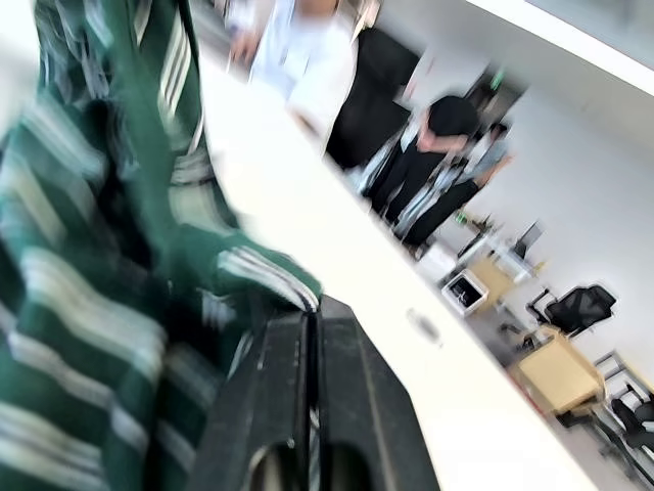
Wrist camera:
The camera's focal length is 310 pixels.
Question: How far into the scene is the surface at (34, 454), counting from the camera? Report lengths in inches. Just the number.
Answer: 3.8

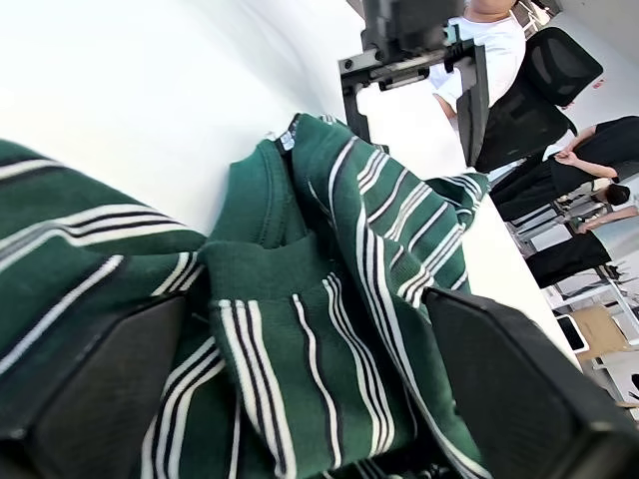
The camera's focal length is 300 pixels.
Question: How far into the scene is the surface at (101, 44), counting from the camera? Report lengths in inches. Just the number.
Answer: 5.4

